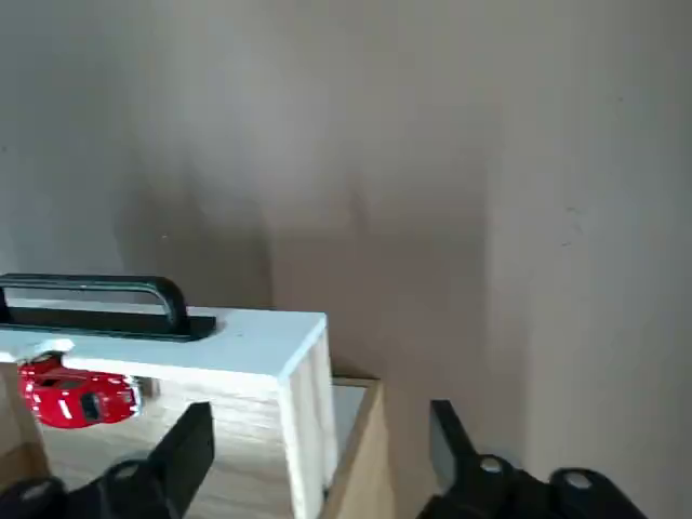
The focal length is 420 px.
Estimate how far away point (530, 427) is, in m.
0.390
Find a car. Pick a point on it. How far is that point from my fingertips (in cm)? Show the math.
Where the fingertips would meet: pixel (324, 408), depth: about 15.6 cm
Car: pixel (77, 394), depth: about 26.1 cm
Ahead = object depth - fingertip depth = 26.1 - 15.6 = 10.5 cm
Right of the fingertips: about -16.1 cm
Down from the fingertips: about 2.9 cm
Distance = sqrt(ahead^2 + right^2 + down^2) = sqrt(10.5^2 + (-16.1)^2 + 2.9^2) = 19.4 cm
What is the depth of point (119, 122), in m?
0.400
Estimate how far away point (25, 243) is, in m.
0.484
